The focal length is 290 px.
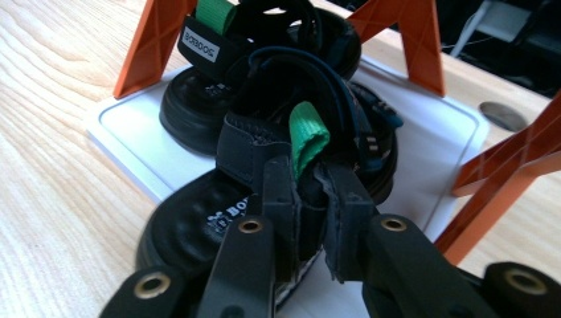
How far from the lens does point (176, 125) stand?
0.188 m

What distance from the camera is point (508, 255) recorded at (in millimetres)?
189

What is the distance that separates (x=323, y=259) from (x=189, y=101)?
0.129 metres

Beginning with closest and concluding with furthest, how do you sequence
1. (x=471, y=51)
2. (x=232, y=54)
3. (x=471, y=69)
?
1. (x=232, y=54)
2. (x=471, y=69)
3. (x=471, y=51)

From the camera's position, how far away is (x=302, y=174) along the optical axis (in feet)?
0.314

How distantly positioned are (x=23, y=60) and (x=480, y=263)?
0.394m

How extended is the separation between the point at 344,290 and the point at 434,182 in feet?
0.369

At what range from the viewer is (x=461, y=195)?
0.624 feet

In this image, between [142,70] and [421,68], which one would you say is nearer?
[142,70]

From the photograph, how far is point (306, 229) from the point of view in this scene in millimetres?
84

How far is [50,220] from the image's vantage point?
163mm

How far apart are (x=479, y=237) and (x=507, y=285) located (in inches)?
3.20

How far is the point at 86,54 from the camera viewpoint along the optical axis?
0.270 metres

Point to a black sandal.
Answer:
(192, 229)

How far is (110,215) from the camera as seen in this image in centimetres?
17.0

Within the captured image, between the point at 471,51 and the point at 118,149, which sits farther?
the point at 471,51

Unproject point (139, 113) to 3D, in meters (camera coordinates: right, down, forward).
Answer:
(-0.106, -0.034, 0.216)

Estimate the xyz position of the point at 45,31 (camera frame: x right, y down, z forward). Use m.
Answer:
(-0.236, -0.128, 0.288)
